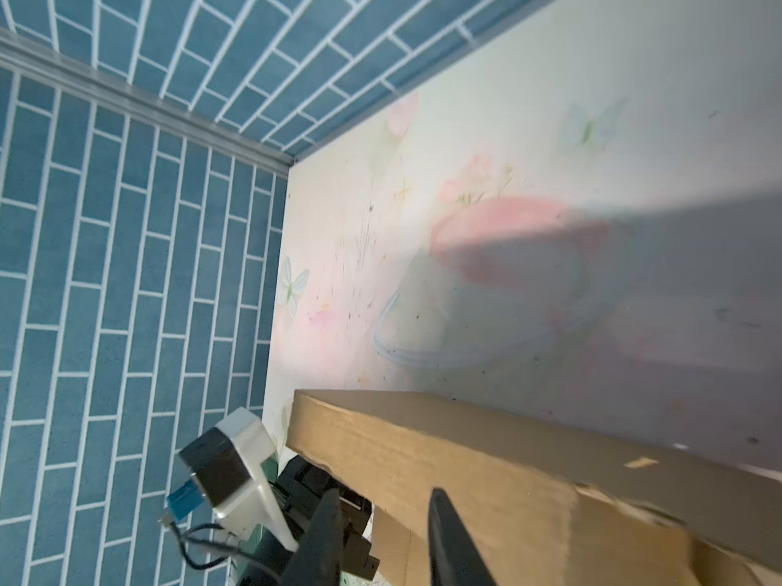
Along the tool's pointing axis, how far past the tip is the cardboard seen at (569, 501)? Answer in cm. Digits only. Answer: 1.1
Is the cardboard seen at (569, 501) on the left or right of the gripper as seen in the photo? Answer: right
